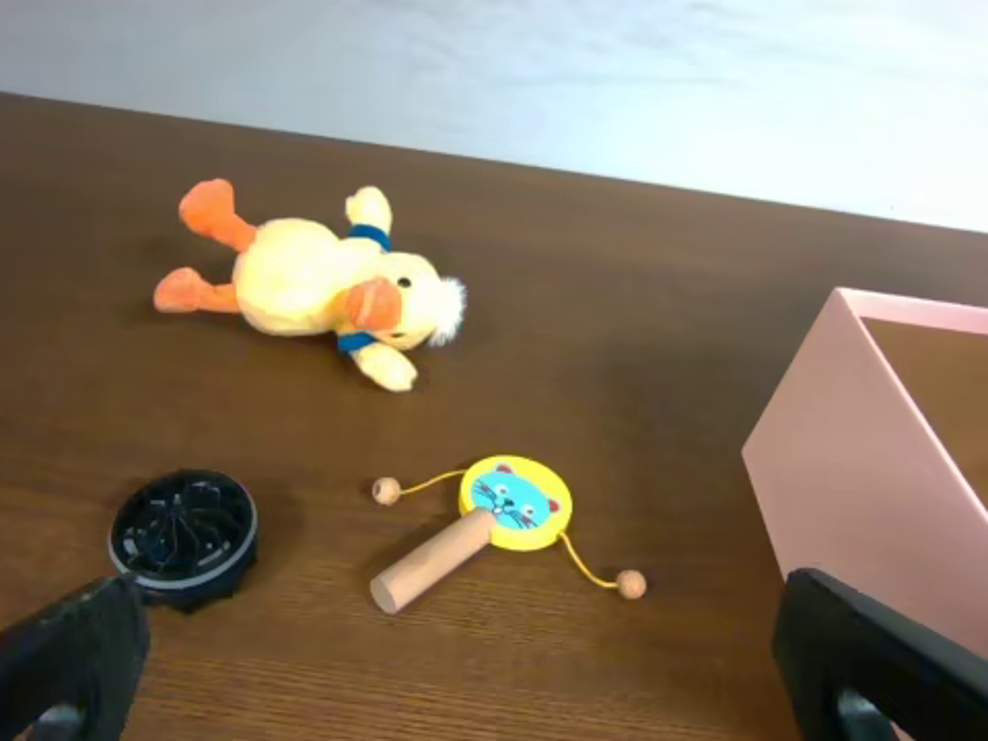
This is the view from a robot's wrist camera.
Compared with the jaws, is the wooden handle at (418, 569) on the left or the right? That's left.
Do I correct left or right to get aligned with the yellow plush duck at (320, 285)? The yellow plush duck at (320, 285)? left.
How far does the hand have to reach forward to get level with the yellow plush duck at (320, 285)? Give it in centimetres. Something like 25 cm.
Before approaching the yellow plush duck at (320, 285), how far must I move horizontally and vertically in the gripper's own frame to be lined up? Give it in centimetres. You'd move 7 cm to the left and 4 cm down.
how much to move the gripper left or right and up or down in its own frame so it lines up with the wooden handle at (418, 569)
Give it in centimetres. To center the wooden handle at (418, 569) on the tool axis, the gripper moves 2 cm to the left and 10 cm down.
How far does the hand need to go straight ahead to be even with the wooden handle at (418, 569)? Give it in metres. About 0.12 m, forward only.
